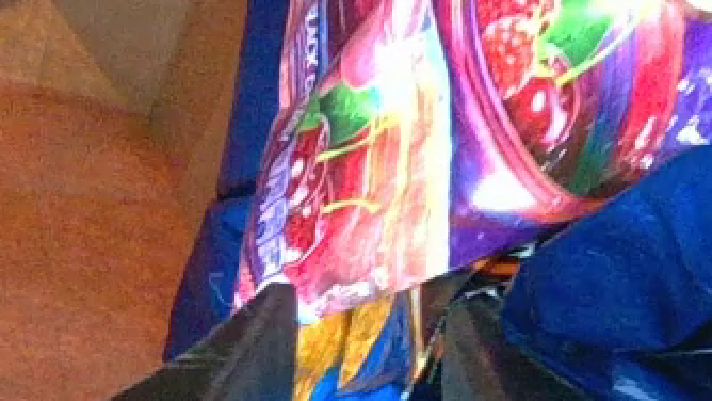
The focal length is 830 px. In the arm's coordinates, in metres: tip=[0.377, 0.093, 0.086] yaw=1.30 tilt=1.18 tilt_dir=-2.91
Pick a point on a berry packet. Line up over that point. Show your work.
Berry packet: pixel (534, 7)
Going straight down, the gripper lands at: (406, 307)
Gap right in the picture ≈ 0.032 m
Gap up in the picture ≈ 0.050 m
Picture right, in the arm's axes = (cos(yaw), sin(yaw)) = (cos(1.30), sin(1.30)) = (0.267, 0.964)
Picture up, in the arm's axes = (-sin(yaw), cos(yaw)) = (-0.964, 0.267)
Move = gap right × picture right + gap up × picture up = 0.032 × (0.267, 0.964) + 0.050 × (-0.964, 0.267) = (-0.040, 0.044) m
Goal = tip + move = (0.377, 0.093) + (-0.040, 0.044) = (0.337, 0.137) m
Distance to move = √((-0.040)² + 0.044²) = 0.059 m
Lined up before moving (within 0.02 m)? 0.059 ≥ 0.02, so no
